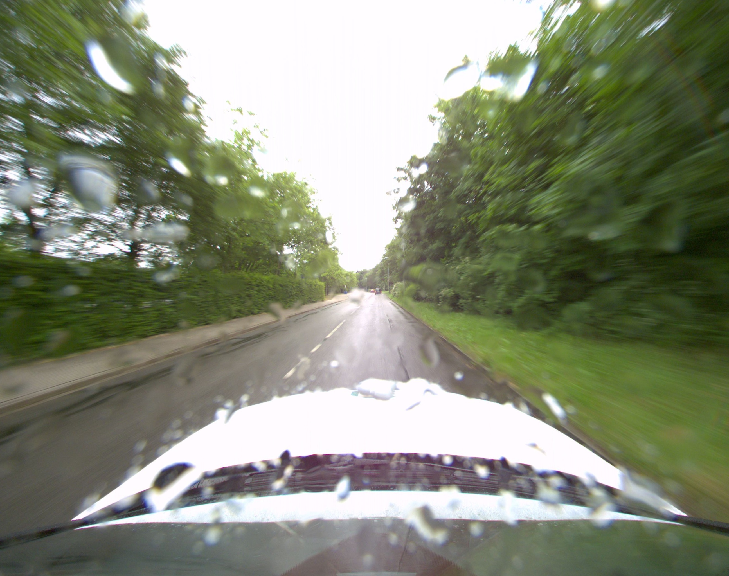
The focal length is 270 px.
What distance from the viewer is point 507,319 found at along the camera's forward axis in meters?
7.75

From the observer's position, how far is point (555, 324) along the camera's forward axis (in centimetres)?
600

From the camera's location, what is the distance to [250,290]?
15.5 metres

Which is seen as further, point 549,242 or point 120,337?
point 120,337

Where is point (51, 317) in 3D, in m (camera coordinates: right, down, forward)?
(-7.22, 0.69, 6.19)

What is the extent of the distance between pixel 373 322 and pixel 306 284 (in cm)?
1736

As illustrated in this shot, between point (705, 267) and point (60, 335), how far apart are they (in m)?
12.0

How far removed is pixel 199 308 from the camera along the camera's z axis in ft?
36.8

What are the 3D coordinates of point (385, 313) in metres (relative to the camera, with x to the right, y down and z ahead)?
(0.96, 1.65, 16.77)

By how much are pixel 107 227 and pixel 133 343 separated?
8212mm

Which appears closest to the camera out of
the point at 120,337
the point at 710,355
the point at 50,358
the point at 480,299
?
the point at 710,355

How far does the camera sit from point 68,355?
21.1 ft

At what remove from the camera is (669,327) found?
174 inches

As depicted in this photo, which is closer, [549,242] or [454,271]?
[549,242]

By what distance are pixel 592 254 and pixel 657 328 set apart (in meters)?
1.89

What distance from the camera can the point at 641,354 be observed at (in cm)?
405

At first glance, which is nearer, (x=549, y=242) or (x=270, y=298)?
(x=549, y=242)

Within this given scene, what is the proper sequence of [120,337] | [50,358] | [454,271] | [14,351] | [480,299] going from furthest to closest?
[454,271], [480,299], [120,337], [50,358], [14,351]

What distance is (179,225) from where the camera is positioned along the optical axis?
479 inches

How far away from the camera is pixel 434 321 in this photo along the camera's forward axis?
10.2 meters

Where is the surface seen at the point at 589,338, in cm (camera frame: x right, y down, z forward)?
(443, 104, 548)

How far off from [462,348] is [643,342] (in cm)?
310

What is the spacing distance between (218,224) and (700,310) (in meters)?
13.1
